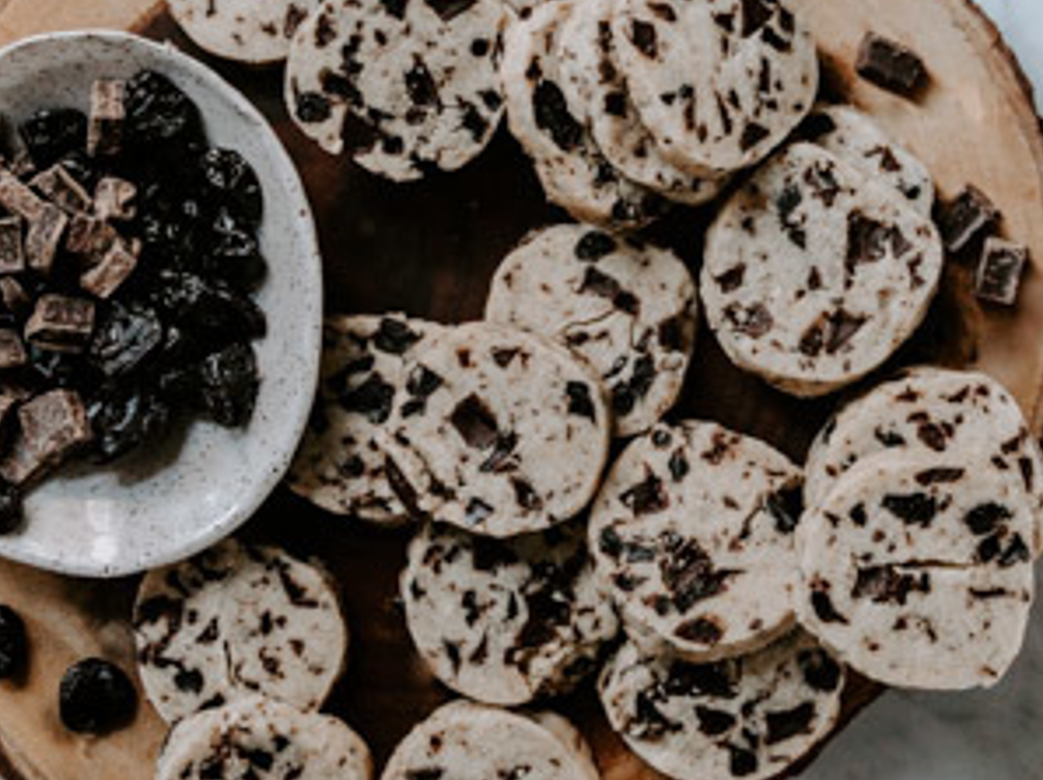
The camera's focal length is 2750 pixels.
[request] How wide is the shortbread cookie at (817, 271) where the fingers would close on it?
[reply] ~49 mm
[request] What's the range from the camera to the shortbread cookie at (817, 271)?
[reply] ~581 mm
